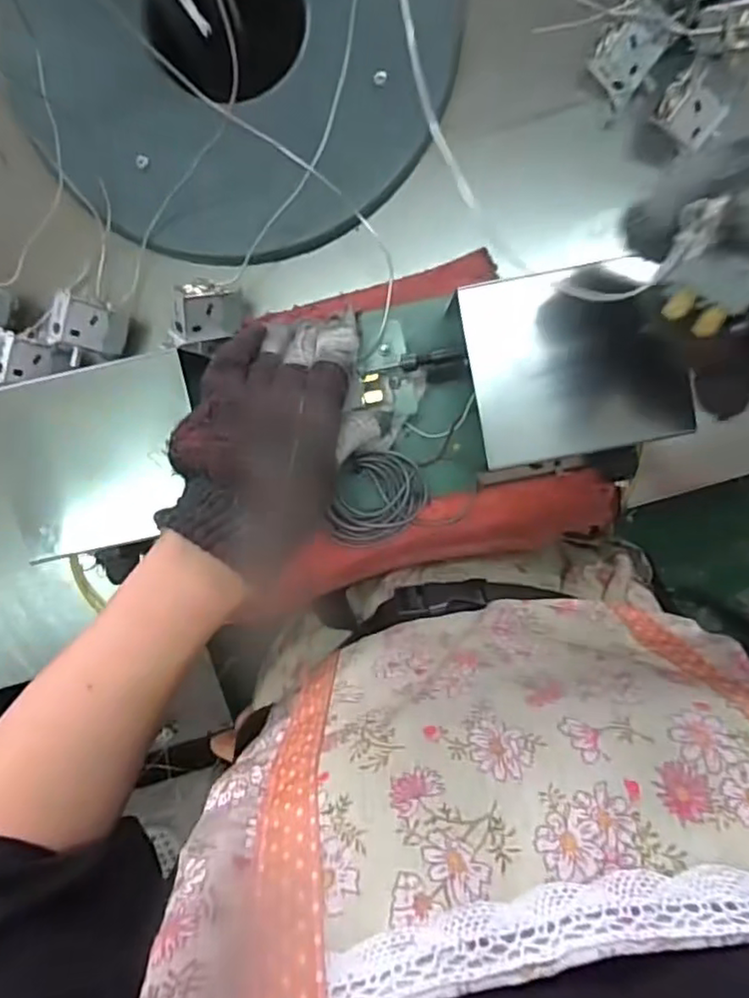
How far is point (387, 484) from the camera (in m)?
0.456
